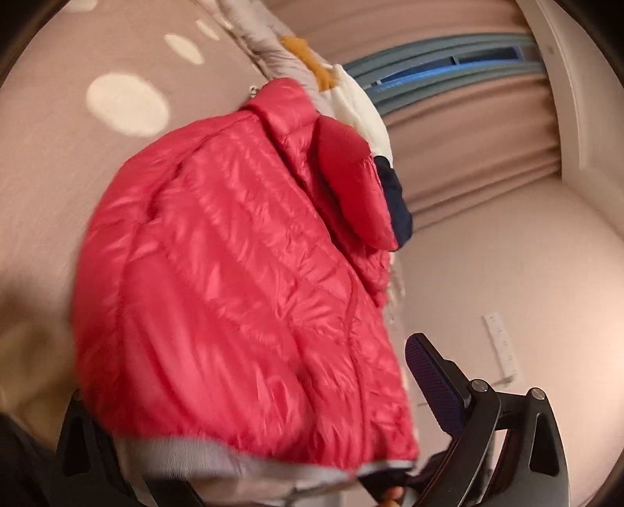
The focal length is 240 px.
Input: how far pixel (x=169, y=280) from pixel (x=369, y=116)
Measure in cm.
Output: 87.0 cm
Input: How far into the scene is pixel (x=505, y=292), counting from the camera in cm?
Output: 98.2 cm
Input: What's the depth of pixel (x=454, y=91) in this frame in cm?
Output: 95.8 cm
